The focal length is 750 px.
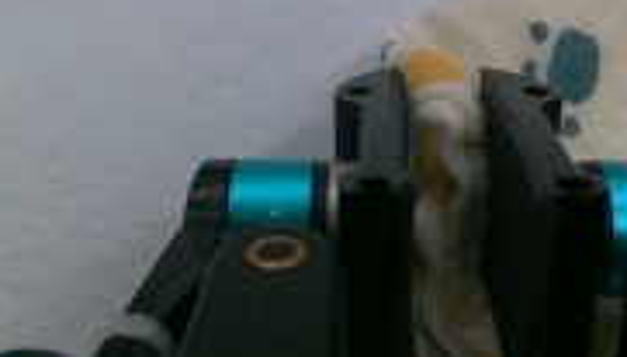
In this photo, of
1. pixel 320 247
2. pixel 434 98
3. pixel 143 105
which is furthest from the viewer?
pixel 143 105

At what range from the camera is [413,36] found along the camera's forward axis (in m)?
0.111

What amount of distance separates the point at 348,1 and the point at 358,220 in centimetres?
6.6

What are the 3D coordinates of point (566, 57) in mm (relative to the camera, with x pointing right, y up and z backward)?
(38, 18, -110)

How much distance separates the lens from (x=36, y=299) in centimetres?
10.9

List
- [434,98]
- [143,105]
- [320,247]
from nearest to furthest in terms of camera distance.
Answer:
[320,247]
[434,98]
[143,105]

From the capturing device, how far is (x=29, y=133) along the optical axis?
11.8 centimetres

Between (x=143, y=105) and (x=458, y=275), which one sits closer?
(x=458, y=275)

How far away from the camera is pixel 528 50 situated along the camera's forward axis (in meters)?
0.109

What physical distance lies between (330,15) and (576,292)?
72 millimetres

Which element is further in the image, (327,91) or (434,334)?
(327,91)

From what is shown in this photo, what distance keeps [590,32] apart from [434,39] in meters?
0.025

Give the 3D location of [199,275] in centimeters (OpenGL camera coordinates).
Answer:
(-1.1, -0.9, -7.7)

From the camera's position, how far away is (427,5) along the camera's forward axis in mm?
132

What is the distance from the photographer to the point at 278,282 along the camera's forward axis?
68 mm

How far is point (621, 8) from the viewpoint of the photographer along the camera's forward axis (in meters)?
0.114

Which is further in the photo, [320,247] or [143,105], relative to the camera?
[143,105]

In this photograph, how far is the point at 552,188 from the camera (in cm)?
7.3

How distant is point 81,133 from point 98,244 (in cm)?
1.8

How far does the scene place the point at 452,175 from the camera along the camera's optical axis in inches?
3.66

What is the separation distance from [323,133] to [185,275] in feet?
0.163

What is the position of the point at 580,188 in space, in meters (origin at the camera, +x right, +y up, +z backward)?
(0.027, -0.001, -0.074)

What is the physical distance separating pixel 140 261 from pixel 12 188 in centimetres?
2.2
